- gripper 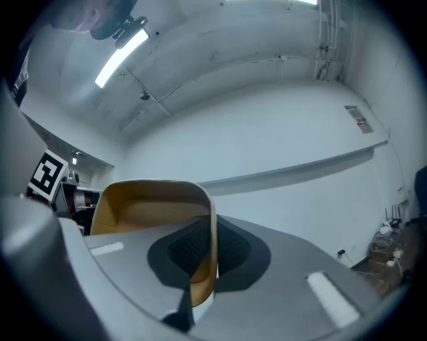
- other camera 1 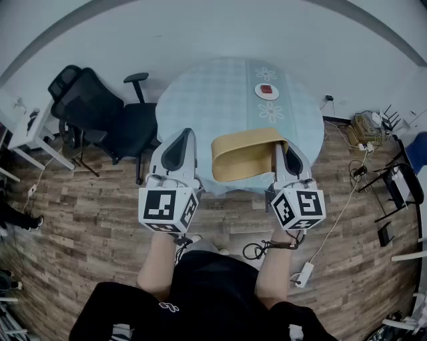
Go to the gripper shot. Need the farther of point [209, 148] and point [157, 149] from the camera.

It would be point [157, 149].

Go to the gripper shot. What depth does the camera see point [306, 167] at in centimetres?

The depth is 91 cm.

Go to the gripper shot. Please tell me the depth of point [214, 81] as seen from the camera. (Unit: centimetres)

I'd say 137 cm.

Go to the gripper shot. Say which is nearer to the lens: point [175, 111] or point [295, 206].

Pretty sure it's point [295, 206].

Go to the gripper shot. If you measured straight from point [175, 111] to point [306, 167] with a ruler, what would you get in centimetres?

About 240 cm.

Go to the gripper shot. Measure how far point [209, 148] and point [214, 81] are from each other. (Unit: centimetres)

It's about 122 cm.

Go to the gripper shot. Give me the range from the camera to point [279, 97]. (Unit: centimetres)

The depth is 116 cm.

